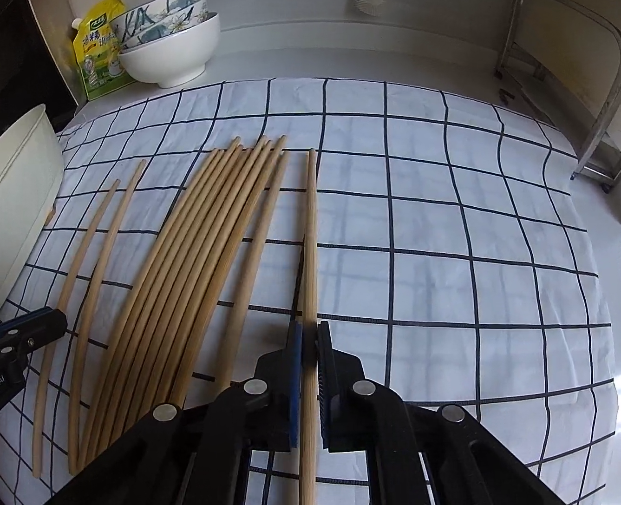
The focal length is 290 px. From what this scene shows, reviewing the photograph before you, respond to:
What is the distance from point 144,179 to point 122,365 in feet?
0.47

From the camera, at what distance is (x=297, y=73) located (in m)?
0.27

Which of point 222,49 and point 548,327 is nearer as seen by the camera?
point 548,327

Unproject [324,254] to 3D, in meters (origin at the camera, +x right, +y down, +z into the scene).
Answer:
(0.008, 0.001, 0.149)

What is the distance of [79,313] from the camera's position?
0.445ft

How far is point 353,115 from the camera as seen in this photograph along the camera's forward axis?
19.8 centimetres

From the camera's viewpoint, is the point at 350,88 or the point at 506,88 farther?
the point at 506,88

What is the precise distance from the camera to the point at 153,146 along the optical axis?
0.695 ft

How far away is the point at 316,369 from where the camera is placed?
0.12m

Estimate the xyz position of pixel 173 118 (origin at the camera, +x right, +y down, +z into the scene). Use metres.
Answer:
(-0.126, -0.126, 0.222)

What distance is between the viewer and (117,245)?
0.16 metres

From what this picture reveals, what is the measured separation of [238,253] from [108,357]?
9.6 centimetres

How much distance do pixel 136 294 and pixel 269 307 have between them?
7.8cm

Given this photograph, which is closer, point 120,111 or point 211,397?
point 211,397

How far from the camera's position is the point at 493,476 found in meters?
0.04

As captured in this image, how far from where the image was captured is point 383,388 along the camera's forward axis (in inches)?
2.77

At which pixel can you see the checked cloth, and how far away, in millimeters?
(445, 252), 145 millimeters

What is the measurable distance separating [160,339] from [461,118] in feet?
0.80
